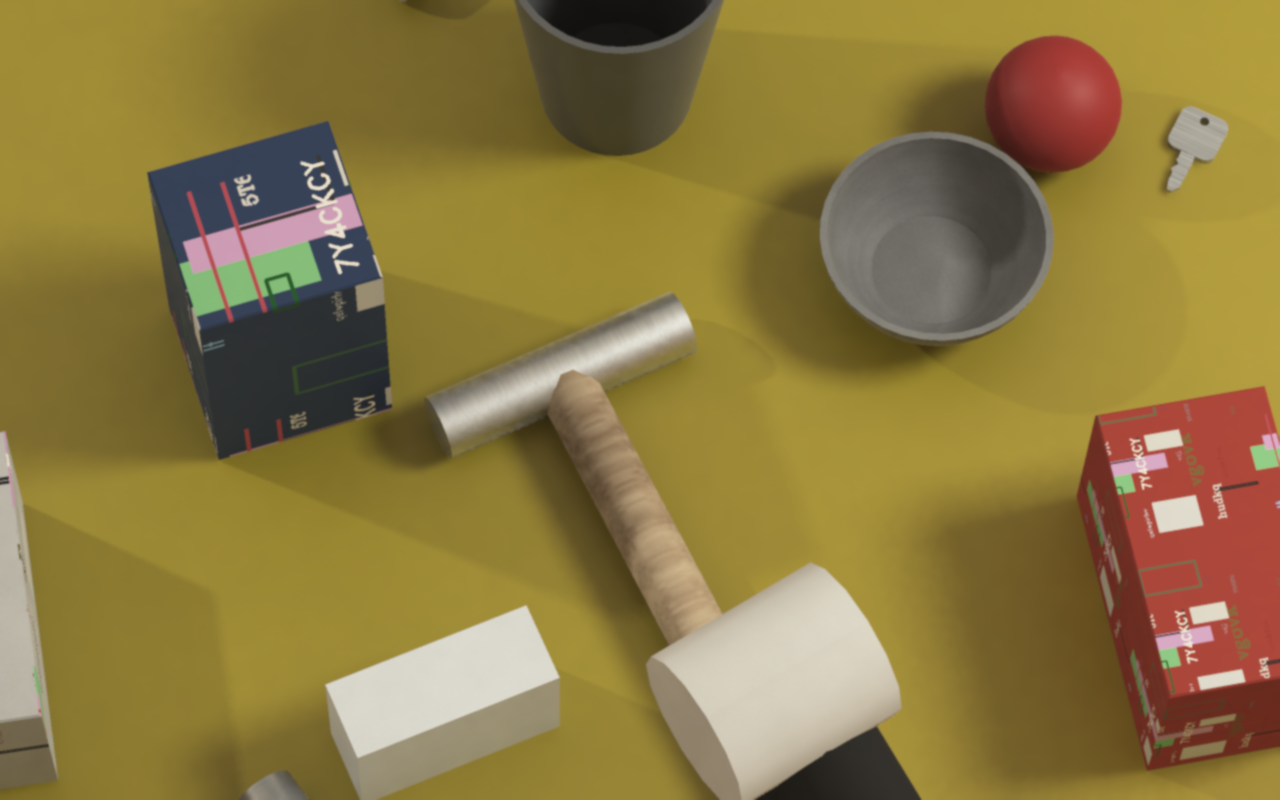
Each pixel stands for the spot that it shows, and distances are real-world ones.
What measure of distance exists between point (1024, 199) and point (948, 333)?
74mm

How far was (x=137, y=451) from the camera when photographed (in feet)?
6.561

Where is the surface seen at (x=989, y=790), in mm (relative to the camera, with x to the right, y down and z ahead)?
(138, 154, 1944)

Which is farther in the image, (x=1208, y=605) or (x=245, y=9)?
(x=245, y=9)

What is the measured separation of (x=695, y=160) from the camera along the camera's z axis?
2.060m

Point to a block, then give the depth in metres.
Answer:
(444,704), 1.900 metres

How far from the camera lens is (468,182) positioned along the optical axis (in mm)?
2054

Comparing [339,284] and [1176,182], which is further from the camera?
[1176,182]

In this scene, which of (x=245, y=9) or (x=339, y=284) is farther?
(x=245, y=9)

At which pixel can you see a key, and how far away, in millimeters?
(1194, 142), 2063 millimeters

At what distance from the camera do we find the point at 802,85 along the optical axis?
2.076 m

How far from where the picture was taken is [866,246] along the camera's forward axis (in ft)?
6.682

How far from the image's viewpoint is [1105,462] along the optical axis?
1.922 metres

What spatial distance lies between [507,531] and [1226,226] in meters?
0.328

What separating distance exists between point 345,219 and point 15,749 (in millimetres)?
241

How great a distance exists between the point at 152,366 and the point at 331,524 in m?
0.102

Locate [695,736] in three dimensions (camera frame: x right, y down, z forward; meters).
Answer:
(0.017, 0.104, 1.527)

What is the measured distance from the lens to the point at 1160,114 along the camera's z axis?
6.799 feet

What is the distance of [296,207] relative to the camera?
6.271ft
